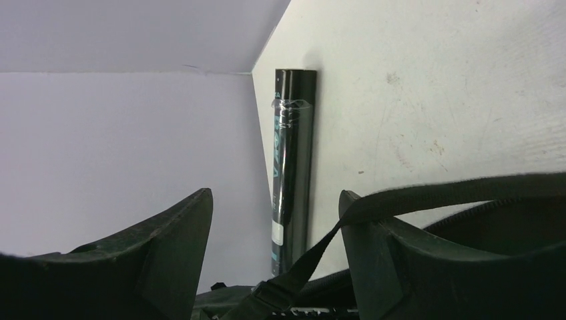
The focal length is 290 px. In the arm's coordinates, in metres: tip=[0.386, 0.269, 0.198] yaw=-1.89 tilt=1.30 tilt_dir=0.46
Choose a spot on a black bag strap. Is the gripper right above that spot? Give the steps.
Black bag strap: at (476, 193)
Where the gripper would land: (508, 172)
Gap right in the image ≈ -0.010 m
Gap up in the image ≈ -0.018 m
Image right, in the arm's axes = (cos(yaw), sin(yaw)) = (cos(-1.89), sin(-1.89)) = (-0.314, -0.949)
Image up, in the arm's axes = (-sin(yaw), cos(yaw)) = (0.949, -0.314)
Move = gap right * image right + gap up * image up = -0.010 * (-0.314, -0.949) + (-0.018) * (0.949, -0.314) = (-0.014, 0.015) m
New position = tip + move = (0.386, 0.269) + (-0.014, 0.015) = (0.372, 0.284) m
Distance to move = sqrt((-0.014)^2 + 0.015^2) = 0.021 m
Lined up (within 0.02 m)? 0.021 >= 0.02, so no
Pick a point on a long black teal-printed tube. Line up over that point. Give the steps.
Long black teal-printed tube: at (296, 81)
Where the gripper would land: (508, 172)
Gap right in the image ≈ -0.291 m
Gap up in the image ≈ 0.103 m
Image right, in the arm's axes = (cos(yaw), sin(yaw)) = (cos(-1.89), sin(-1.89)) = (-0.314, -0.949)
Image up, in the arm's axes = (-sin(yaw), cos(yaw)) = (0.949, -0.314)
Move = gap right * image right + gap up * image up = -0.291 * (-0.314, -0.949) + 0.103 * (0.949, -0.314) = (0.189, 0.244) m
New position = tip + move = (0.386, 0.269) + (0.189, 0.244) = (0.575, 0.513) m
Distance to move = sqrt(0.189^2 + 0.244^2) = 0.309 m
Lined up to begin with (within 0.02 m)? 0.309 >= 0.02, so no
